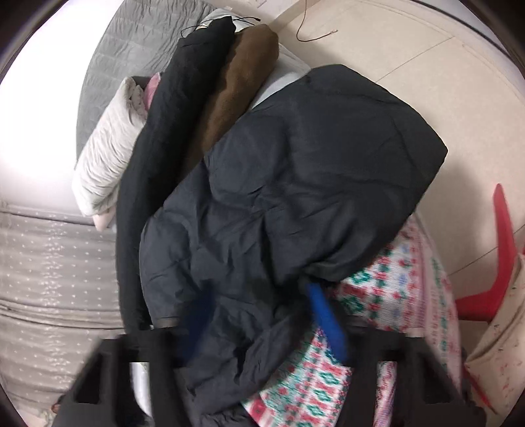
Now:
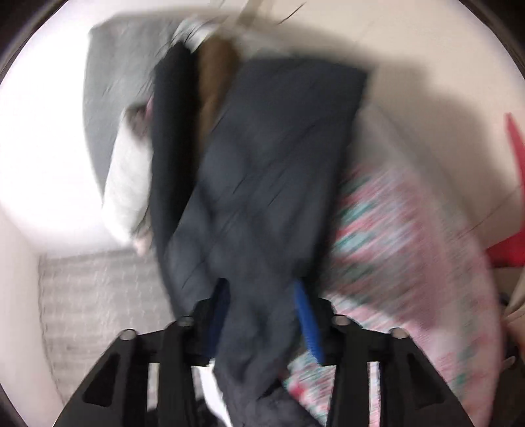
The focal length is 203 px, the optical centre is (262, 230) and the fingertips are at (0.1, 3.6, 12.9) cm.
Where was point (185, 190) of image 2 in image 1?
[172, 177]
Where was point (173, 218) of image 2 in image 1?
[148, 202]
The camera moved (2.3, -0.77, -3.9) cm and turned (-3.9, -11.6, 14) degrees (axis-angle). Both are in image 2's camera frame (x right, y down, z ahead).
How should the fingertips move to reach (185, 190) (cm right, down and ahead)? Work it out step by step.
In image 1: (172, 177)
Lens distortion: too large to triangulate
Depth by eye ≈ 27.8 cm
Right of the camera ≈ -11.2 cm
Down from the camera ≈ -5.9 cm
Offset = (right, down, depth) − fingertips = (-11.2, -5.9, 27.8) − (0.1, 3.6, 12.9) = (-11.3, -9.5, 14.9) cm
If I closed now, would that point be between the fingertips? no
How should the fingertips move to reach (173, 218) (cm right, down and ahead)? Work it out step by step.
In image 1: (148, 202)
Lens distortion: too large to triangulate
Depth by eye ≈ 29.0 cm
Right of the camera ≈ -13.7 cm
Down from the camera ≈ -1.9 cm
Offset = (right, down, depth) − fingertips = (-13.7, -1.9, 29.0) − (0.1, 3.6, 12.9) = (-13.8, -5.5, 16.1) cm
If I closed now, would that point be between the fingertips? no
